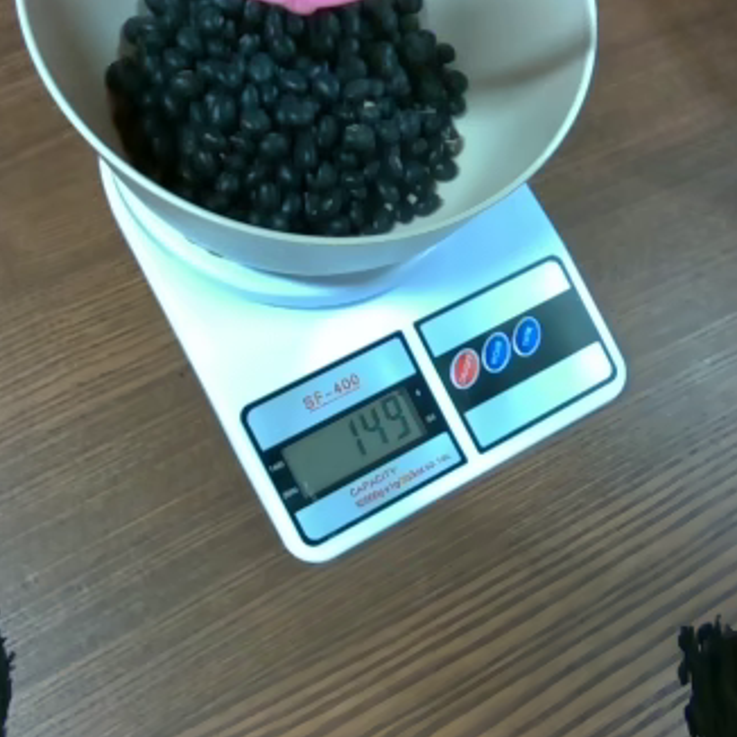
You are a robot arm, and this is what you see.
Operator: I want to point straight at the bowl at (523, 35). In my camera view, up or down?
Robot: Up.
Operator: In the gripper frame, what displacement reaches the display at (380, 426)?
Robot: 0.5 centimeters to the right / 5.5 centimeters down / 16.9 centimeters forward.
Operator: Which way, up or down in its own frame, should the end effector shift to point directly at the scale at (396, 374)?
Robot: Down.
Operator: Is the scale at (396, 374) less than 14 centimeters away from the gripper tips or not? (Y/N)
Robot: N.
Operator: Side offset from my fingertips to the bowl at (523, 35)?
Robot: 5.4 centimeters to the right.
